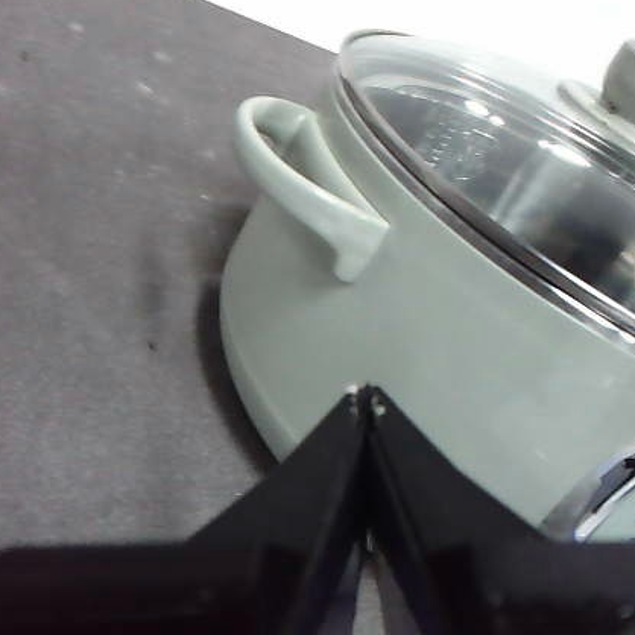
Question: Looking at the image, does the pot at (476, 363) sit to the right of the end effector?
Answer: Yes

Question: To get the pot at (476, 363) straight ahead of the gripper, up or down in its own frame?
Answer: Down

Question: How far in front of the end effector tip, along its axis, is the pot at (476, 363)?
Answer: ~6.1 cm

